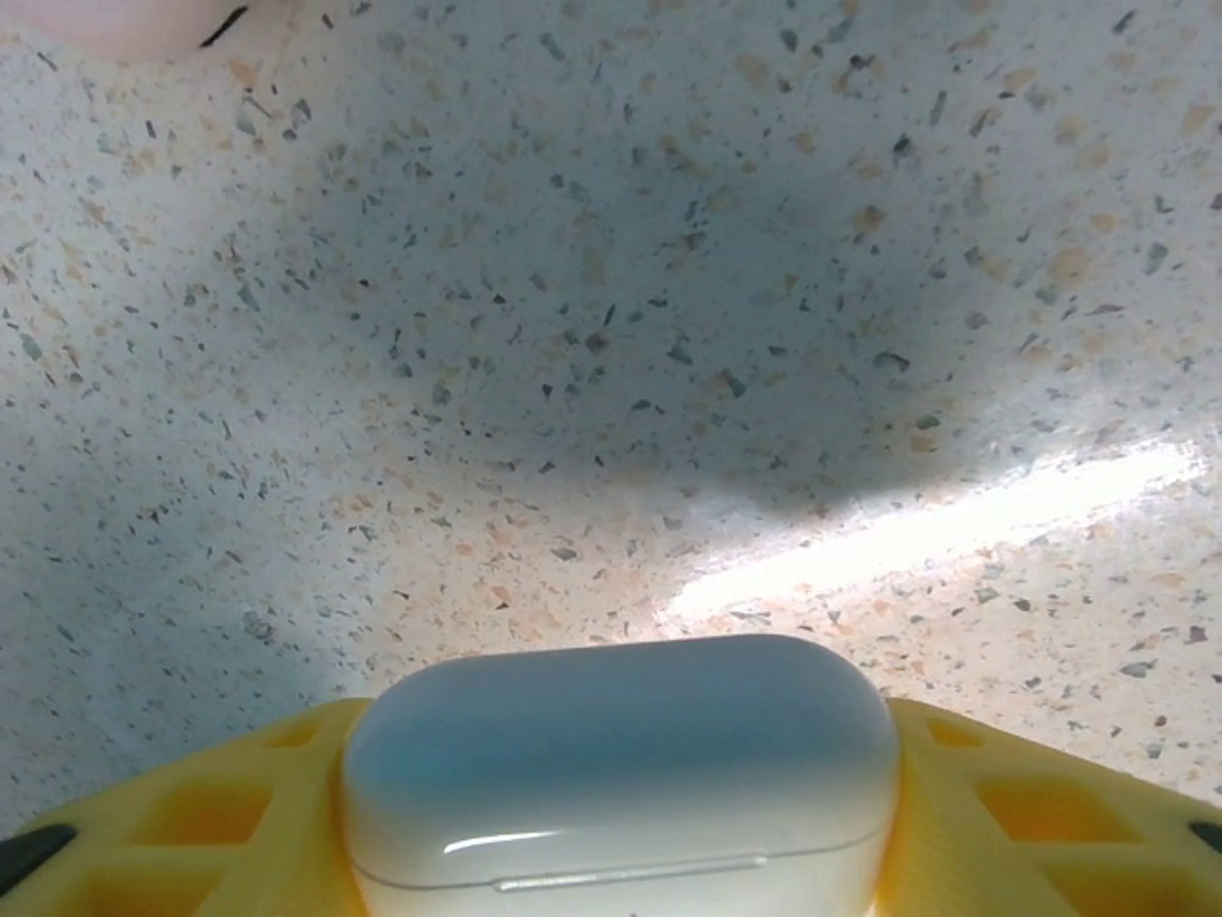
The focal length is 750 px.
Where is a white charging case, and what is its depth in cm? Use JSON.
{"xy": [684, 778], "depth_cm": 6.9}
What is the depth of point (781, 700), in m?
0.07
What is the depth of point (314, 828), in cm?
6.8
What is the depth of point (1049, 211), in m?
0.09
